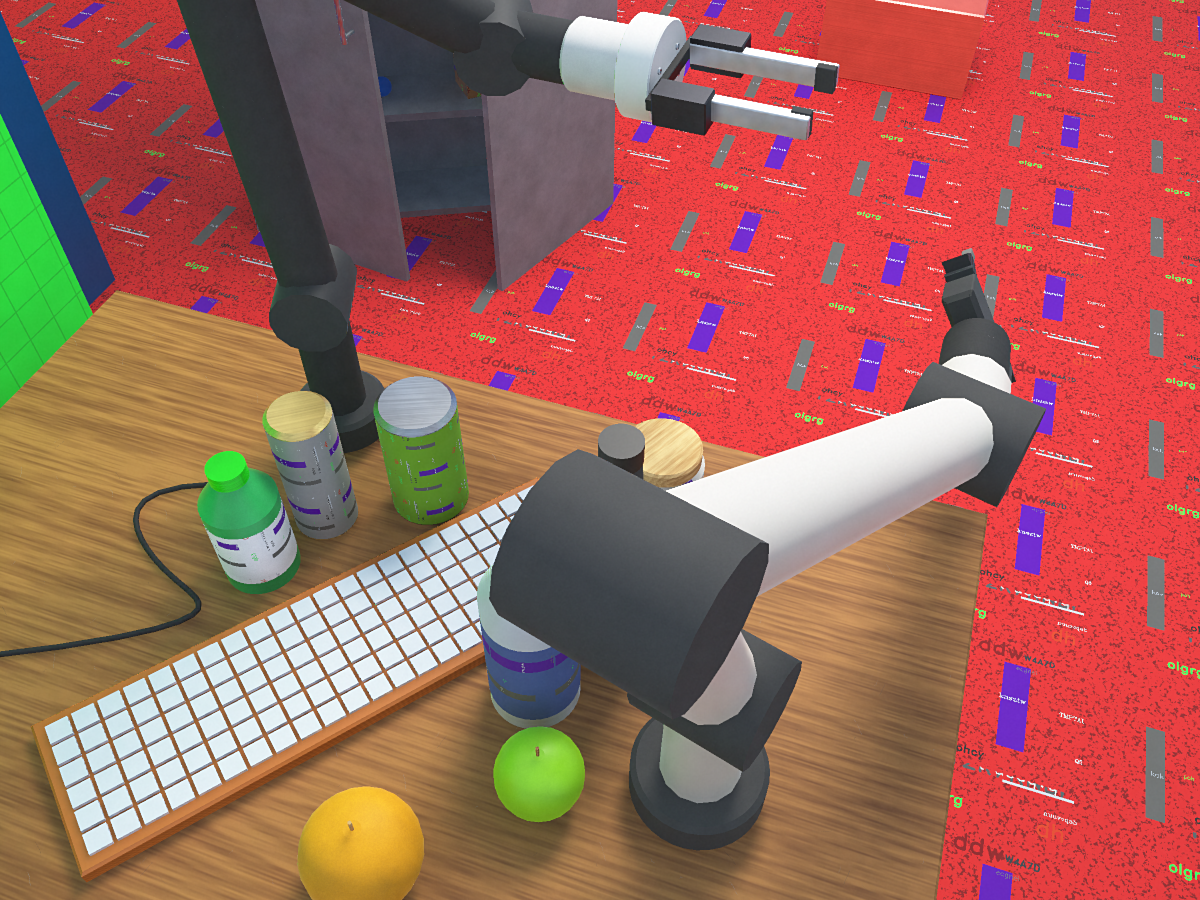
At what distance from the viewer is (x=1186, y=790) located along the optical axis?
163.6cm

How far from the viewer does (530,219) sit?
2.340 m

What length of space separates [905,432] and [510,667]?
1.021ft

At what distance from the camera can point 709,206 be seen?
2601 millimetres

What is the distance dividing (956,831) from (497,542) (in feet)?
3.450

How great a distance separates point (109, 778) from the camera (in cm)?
75.3

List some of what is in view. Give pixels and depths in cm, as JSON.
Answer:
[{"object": "bottle", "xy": [247, 525], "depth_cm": 81.1}]

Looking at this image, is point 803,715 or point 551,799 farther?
point 803,715

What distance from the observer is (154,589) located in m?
0.877

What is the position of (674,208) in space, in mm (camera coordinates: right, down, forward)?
(181, -585, 2594)

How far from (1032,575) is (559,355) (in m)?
1.015

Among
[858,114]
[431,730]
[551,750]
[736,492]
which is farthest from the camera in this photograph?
[858,114]

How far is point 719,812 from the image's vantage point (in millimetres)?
722

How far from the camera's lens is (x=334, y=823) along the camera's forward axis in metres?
0.676

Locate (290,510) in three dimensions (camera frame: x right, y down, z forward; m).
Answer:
(-0.270, 0.053, 0.932)

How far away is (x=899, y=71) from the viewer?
2923mm

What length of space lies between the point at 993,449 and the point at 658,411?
57.42 inches

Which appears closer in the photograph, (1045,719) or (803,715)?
(803,715)
